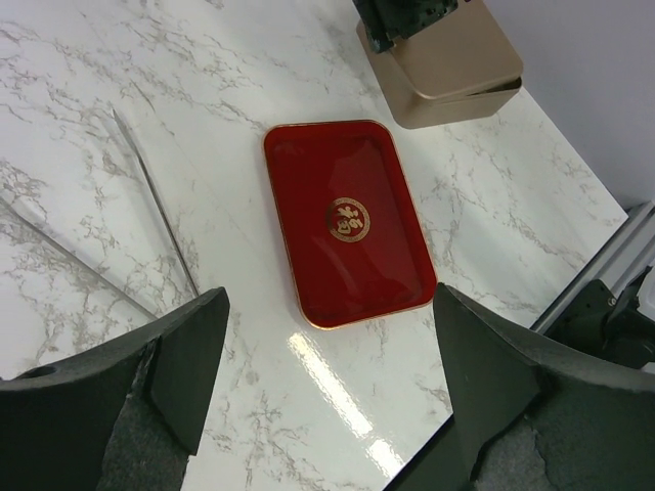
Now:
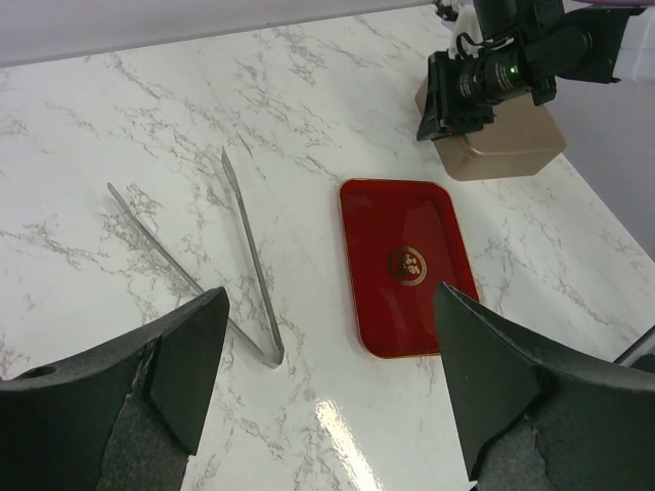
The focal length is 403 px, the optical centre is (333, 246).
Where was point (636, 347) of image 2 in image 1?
[583, 273]
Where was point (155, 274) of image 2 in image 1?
[52, 270]
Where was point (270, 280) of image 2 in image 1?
[194, 257]
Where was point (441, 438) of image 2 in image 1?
[396, 397]
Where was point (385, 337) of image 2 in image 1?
[329, 303]
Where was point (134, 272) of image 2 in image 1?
[24, 271]
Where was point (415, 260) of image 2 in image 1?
[356, 212]
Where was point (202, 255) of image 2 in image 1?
[107, 239]
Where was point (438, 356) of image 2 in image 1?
[388, 314]
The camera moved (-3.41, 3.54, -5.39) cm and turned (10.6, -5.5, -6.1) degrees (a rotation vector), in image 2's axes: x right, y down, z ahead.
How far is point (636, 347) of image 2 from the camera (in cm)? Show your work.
In image 1: (583, 273)
Lens distortion: small
Corrected for the turn = (583, 273) rotated by (-10.6, 5.5, 6.1) degrees = (642, 386)
Parallax in y = 386 - 347 = 39 px
Pixels from centre = 386 - 246 = 140 px
Depth = (focal length × move down - pixels from centre × move ahead) / parallax = (403 × 3.54 - 140 × (-5.39)) / 39 = (1426.62 - (-754.6)) / 39 = 2181.22 / 39 = 55.9 cm
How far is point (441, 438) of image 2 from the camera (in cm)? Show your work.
In image 1: (396, 397)
Lens distortion: small
Corrected for the turn = (396, 397) rotated by (-10.6, 5.5, 6.1) degrees = (422, 502)
Parallax in y = 502 - 438 = 64 px
Pixels from centre = 502 - 246 = 256 px
Depth = (focal length × move down - pixels from centre × move ahead) / parallax = (403 × 3.54 - 256 × (-5.39)) / 64 = (1426.62 - (-1379.84)) / 64 = 2806.46 / 64 = 43.9 cm
